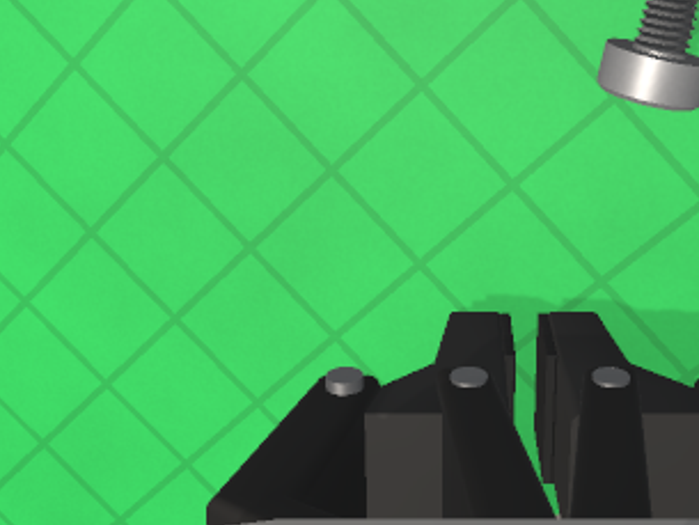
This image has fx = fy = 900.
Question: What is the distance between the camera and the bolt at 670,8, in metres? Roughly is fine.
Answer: around 0.11 m

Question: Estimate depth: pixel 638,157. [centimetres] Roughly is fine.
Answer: around 13 cm

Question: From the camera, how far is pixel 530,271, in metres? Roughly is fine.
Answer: around 0.15 m

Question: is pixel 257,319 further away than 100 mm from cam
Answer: yes

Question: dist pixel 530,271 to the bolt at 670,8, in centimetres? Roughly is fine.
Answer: around 5 cm

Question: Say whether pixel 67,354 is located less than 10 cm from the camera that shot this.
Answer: no

